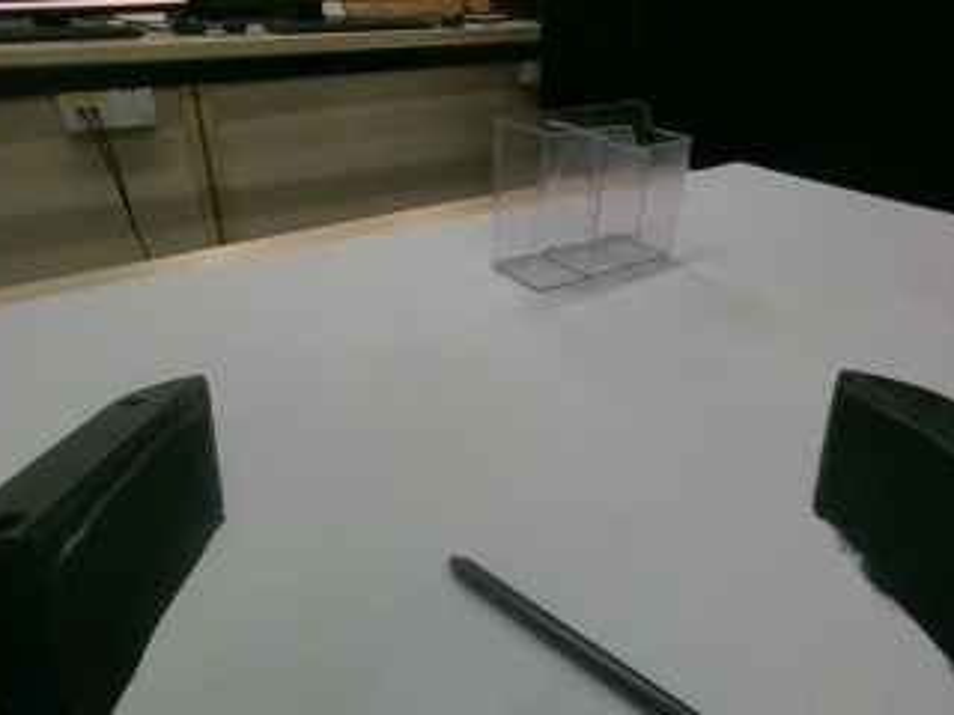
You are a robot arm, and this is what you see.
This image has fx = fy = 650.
For the organizer near [585, 165], the width is 131 mm.
